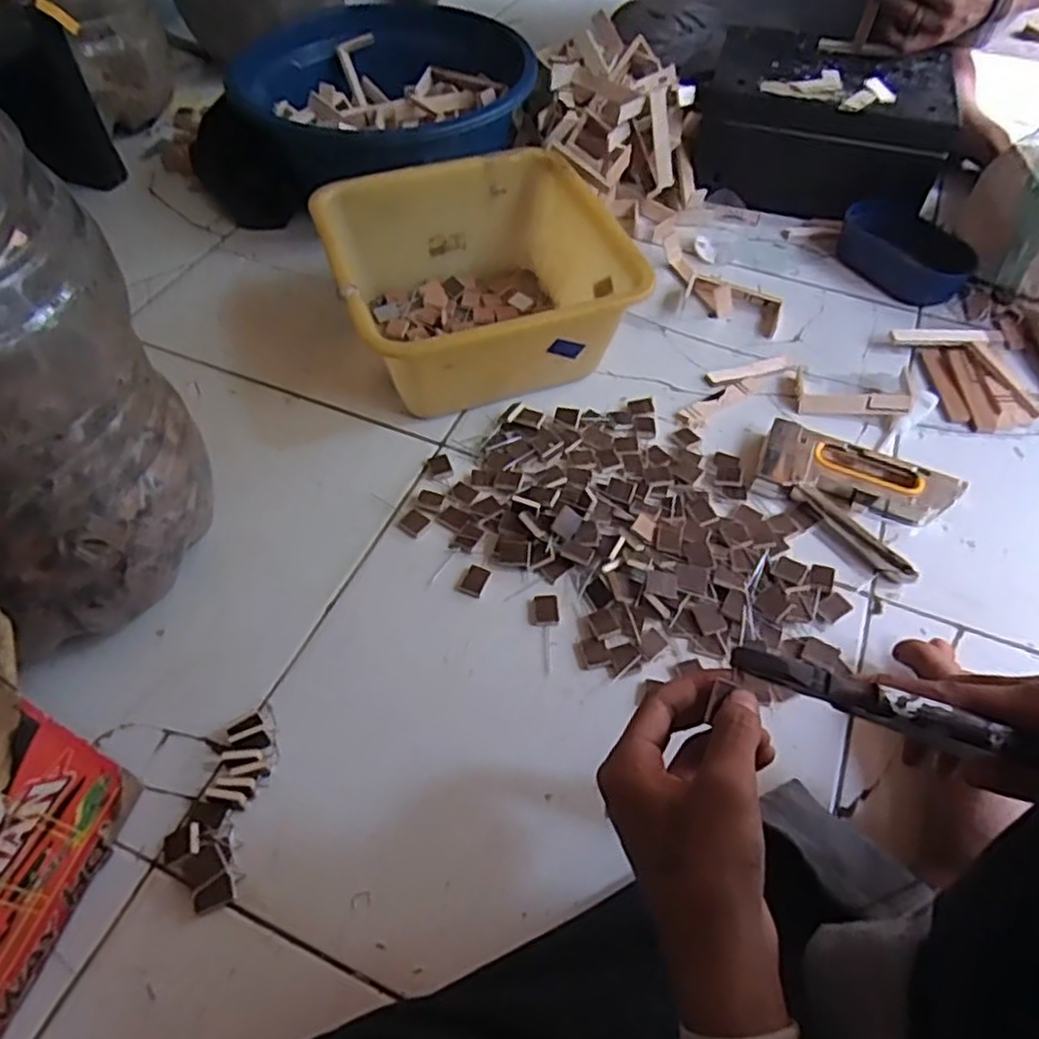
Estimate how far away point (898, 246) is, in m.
0.79
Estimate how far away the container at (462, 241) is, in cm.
70.9
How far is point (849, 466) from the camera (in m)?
0.62
